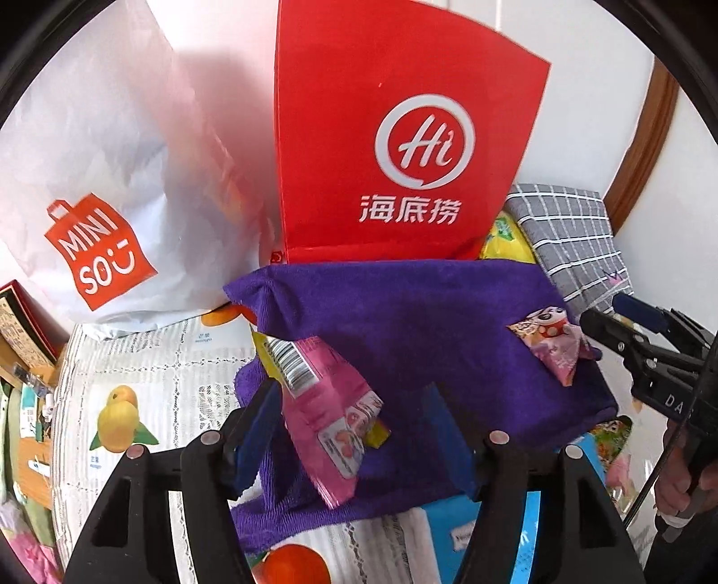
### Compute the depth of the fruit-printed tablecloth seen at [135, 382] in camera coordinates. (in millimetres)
188

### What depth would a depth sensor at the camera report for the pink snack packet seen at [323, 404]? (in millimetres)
136

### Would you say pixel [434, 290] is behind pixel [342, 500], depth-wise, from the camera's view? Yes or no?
Yes.

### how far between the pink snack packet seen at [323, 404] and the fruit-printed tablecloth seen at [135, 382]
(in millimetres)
193

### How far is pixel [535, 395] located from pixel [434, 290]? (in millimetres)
153

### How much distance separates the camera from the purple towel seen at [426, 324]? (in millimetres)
260

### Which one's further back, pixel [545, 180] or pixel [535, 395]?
pixel [545, 180]

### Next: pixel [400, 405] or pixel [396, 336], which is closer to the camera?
pixel [400, 405]

